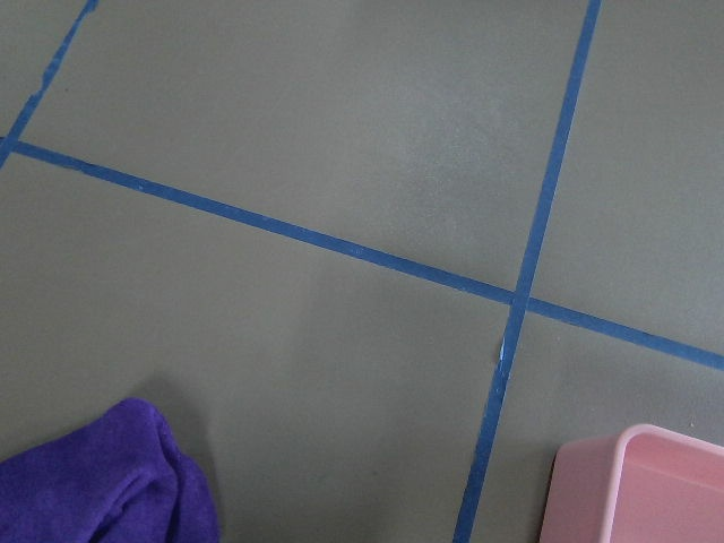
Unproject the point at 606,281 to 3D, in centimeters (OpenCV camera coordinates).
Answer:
(17.2, 0.8, 37.0)

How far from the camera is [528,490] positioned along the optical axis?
13.08 inches

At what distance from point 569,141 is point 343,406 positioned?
261 mm

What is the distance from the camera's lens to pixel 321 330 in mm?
361

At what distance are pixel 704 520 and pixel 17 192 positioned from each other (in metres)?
0.52

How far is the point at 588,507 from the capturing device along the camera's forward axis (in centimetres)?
25.8

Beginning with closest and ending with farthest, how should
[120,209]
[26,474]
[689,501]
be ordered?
[26,474], [689,501], [120,209]

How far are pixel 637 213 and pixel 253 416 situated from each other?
309mm

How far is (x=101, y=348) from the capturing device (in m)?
0.36

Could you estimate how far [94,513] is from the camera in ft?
0.88

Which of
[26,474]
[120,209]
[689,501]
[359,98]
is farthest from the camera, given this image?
[359,98]

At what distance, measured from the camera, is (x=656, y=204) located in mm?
387

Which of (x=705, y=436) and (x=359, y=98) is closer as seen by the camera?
(x=705, y=436)

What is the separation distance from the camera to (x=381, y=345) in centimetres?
35.8

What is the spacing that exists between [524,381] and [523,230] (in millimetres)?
109

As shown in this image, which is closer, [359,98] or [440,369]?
[440,369]

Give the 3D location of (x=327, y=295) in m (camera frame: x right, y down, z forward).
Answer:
(-0.025, 0.018, 0.368)

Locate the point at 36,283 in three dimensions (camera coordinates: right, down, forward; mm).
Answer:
(-232, 10, 370)

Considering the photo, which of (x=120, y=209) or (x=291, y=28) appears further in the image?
(x=291, y=28)

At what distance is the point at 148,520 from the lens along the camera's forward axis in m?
0.28

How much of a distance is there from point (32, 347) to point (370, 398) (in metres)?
0.23

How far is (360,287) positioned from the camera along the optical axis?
369 mm

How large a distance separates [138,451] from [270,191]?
196 millimetres
